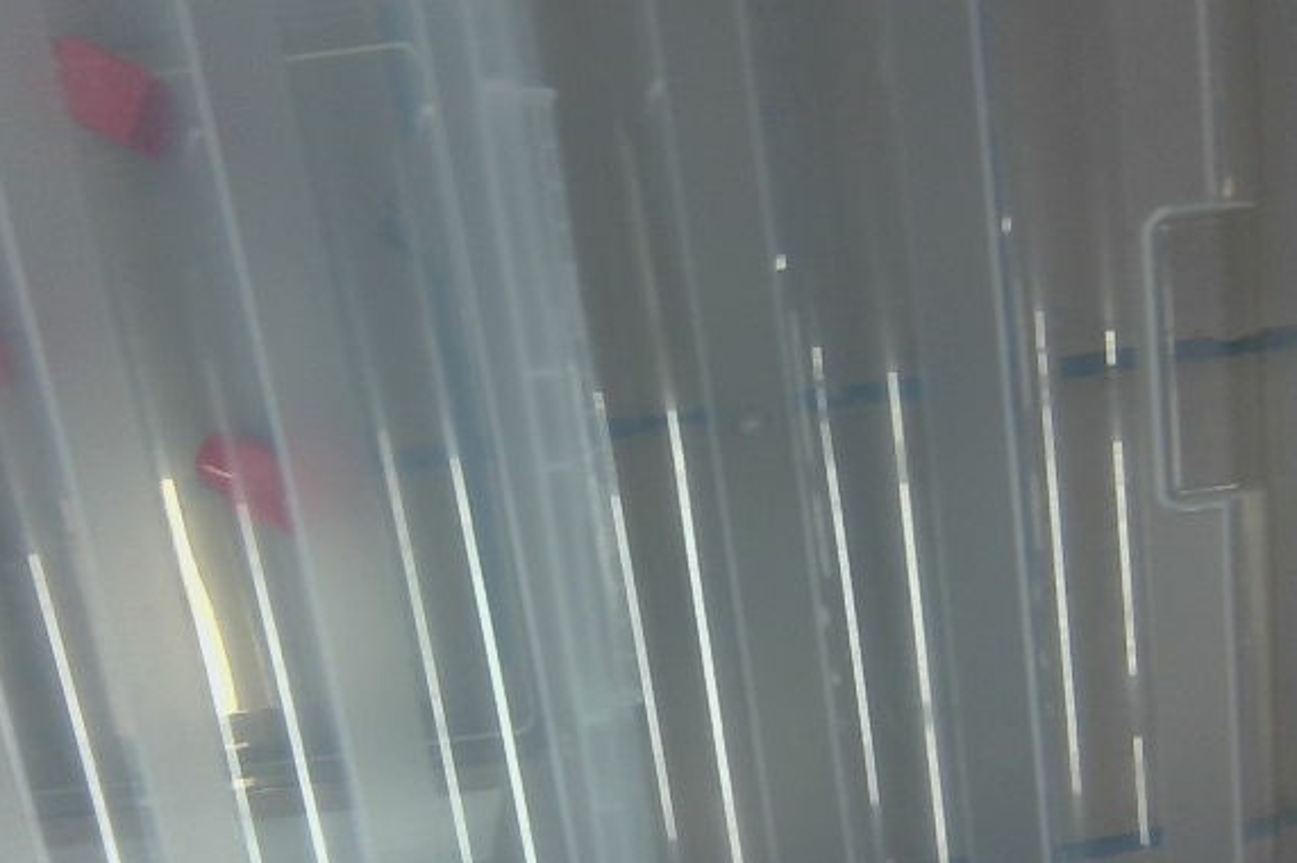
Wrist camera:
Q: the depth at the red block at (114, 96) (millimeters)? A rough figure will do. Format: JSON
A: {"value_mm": 285}
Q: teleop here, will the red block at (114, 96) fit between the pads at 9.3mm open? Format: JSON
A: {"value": false}
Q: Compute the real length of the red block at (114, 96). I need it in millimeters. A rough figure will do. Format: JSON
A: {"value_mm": 31}
